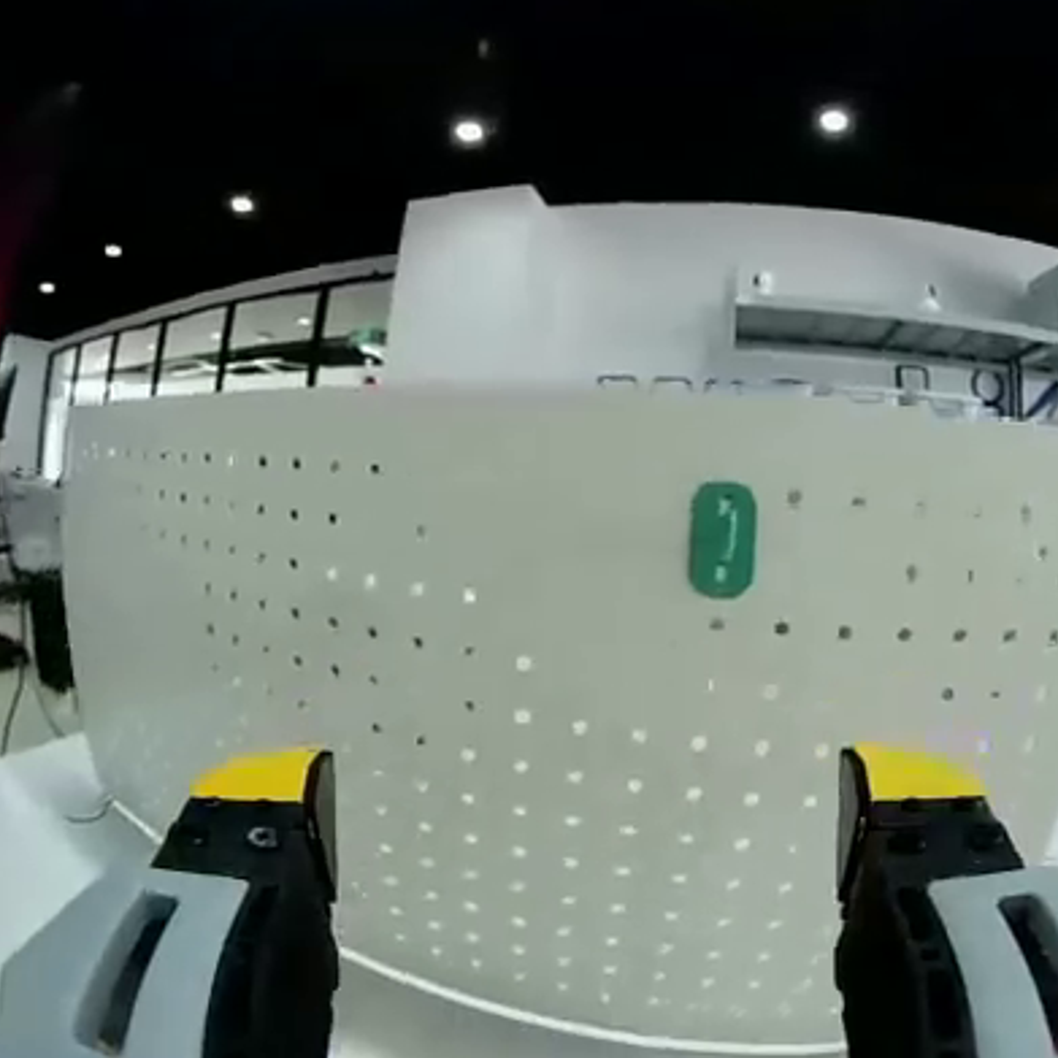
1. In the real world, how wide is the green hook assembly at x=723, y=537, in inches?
1.0 in
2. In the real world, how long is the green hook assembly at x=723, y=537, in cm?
4.5 cm
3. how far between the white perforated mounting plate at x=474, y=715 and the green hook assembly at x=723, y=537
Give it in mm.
135 mm
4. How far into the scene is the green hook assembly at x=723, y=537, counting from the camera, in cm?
21.5 cm
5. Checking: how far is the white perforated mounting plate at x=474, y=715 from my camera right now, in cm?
24.1 cm
